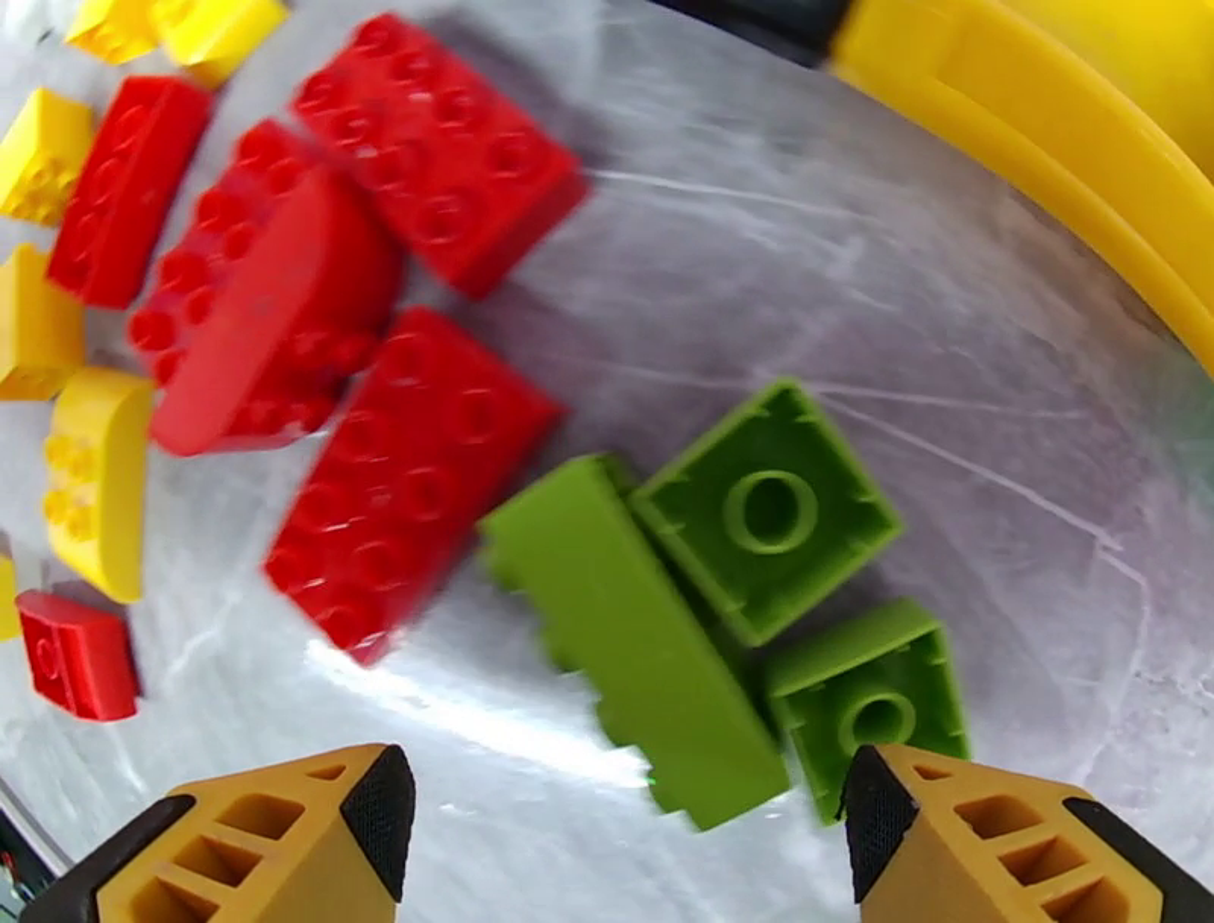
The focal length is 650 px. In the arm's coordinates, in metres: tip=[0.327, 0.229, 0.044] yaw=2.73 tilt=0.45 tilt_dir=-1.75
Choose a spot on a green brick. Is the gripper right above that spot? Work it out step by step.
Green brick: at (566, 545)
Going straight down, the gripper lands at: (639, 771)
Gap right in the picture ≈ -0.011 m
Gap up in the picture ≈ 0.038 m
Picture right, in the arm's axes = (cos(yaw), sin(yaw)) = (cos(2.73), sin(2.73)) = (-0.916, 0.400)
Picture up, in the arm's axes = (-sin(yaw), cos(yaw)) = (-0.400, -0.916)
Move = gap right × picture right + gap up × picture up = -0.011 × (-0.916, 0.400) + 0.038 × (-0.400, -0.916) = (-0.005, -0.039) m
Target = tip + move = (0.327, 0.229) + (-0.005, -0.039) = (0.322, 0.190) m
Length of the move = √((-0.005)² + (-0.039)²) = 0.039 m
Lined up (within 0.02 m)? 0.039 ≥ 0.02, so no
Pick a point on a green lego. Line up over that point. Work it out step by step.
Green lego: at (870, 680)
Going straight down, the gripper lands at: (639, 771)
Gap right in the picture ≈ 0.039 m
Gap up in the picture ≈ 0.011 m
Picture right, in the arm's axes = (cos(yaw), sin(yaw)) = (cos(2.73), sin(2.73)) = (-0.916, 0.400)
Picture up, in the arm's axes = (-sin(yaw), cos(yaw)) = (-0.400, -0.916)
Move = gap right × picture right + gap up × picture up = 0.039 × (-0.916, 0.400) + 0.011 × (-0.400, -0.916) = (-0.040, 0.006) m
Target = tip + move = (0.327, 0.229) + (-0.040, 0.006) = (0.287, 0.235) m
Length of the move = √((-0.040)² + 0.006²) = 0.040 m
Lined up to begin with (within 0.02 m)? 0.040 ≥ 0.02, so no
